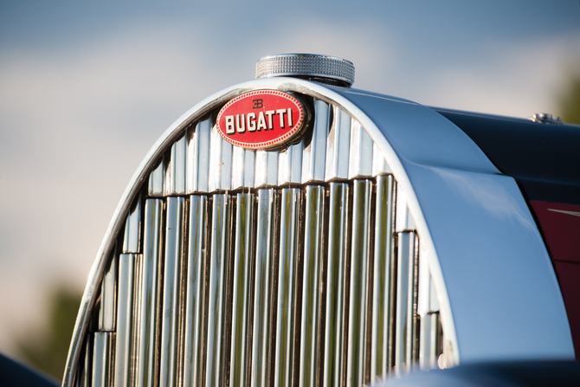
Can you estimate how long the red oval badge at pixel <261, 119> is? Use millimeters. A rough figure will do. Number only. 81
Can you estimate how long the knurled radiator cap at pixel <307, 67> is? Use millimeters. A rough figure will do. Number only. 94
